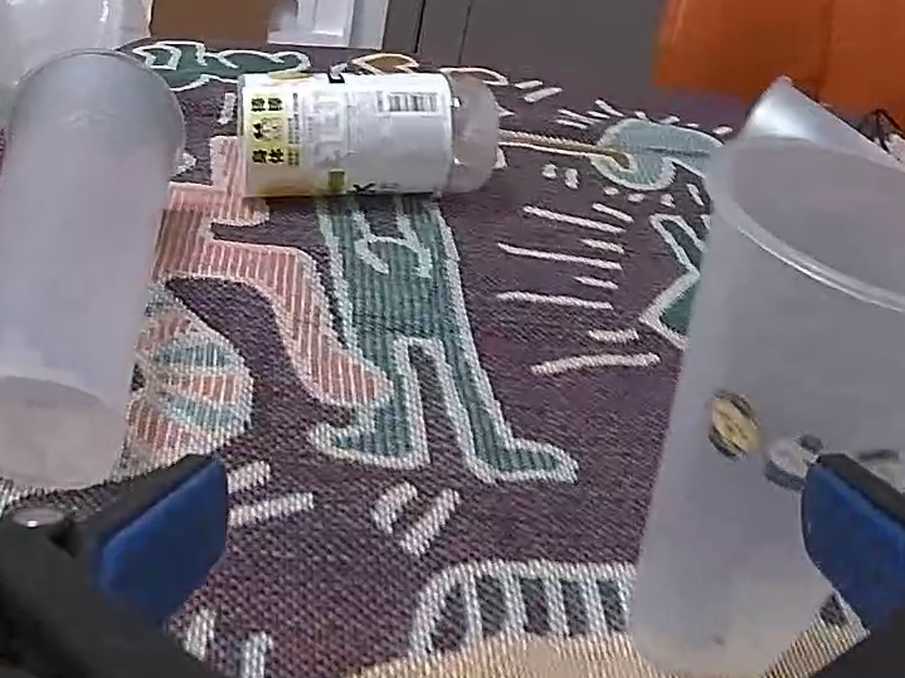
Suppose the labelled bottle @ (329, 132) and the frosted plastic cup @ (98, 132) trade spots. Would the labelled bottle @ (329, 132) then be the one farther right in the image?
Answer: no
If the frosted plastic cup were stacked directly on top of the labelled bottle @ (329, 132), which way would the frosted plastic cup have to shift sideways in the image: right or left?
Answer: right
